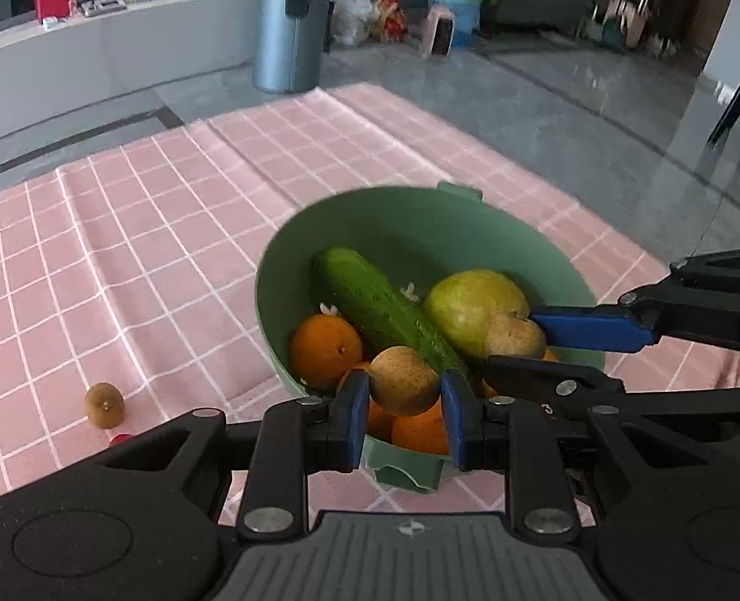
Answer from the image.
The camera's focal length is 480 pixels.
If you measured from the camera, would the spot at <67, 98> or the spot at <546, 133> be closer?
spot at <67, 98>
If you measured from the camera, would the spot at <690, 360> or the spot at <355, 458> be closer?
spot at <355, 458>
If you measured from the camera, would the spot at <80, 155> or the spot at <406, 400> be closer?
spot at <406, 400>
